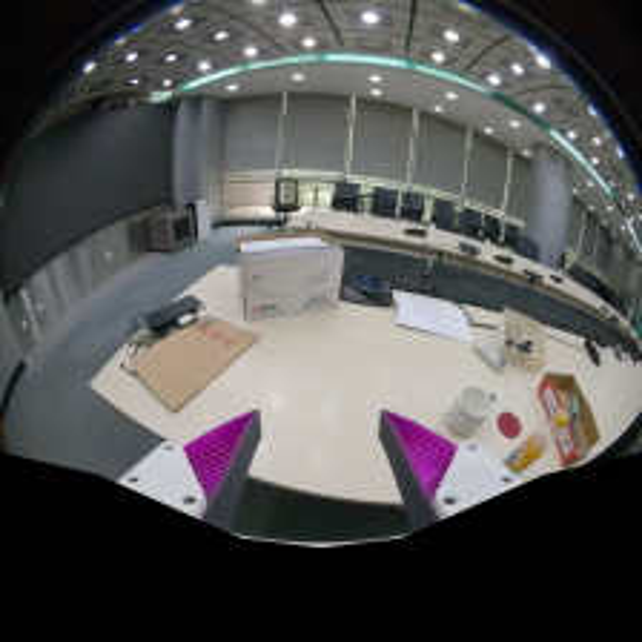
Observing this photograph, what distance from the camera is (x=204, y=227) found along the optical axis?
389.0 cm

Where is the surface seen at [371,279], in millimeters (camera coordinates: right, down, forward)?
(201, -165, 991)

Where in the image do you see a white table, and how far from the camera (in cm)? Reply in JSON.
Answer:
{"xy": [331, 374], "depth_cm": 62.8}

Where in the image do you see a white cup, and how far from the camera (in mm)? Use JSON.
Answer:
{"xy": [468, 414], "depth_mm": 435}

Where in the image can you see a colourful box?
[566,419]

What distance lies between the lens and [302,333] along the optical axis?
0.762 meters

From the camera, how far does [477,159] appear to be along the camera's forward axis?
392.8cm

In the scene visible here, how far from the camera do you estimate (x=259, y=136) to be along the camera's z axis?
4042 millimetres

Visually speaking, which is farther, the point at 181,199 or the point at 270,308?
the point at 181,199

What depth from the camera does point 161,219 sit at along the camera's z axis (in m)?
3.072

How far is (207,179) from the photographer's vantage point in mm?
3960

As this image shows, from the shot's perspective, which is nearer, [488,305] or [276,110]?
[488,305]

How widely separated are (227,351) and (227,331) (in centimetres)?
9.5

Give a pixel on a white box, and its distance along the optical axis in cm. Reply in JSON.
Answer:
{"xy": [290, 276], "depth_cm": 74.7}

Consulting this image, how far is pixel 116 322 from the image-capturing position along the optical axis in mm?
1904

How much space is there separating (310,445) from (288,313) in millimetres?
461

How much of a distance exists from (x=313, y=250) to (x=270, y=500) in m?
1.103

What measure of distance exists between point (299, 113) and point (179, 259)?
3.746 meters

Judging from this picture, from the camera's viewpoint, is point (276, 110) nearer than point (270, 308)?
No

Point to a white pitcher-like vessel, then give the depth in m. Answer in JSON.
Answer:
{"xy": [520, 342], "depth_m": 0.651}

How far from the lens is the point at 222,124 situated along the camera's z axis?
3.667 m

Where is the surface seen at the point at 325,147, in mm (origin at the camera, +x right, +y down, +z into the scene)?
(81, -3513, 4217)
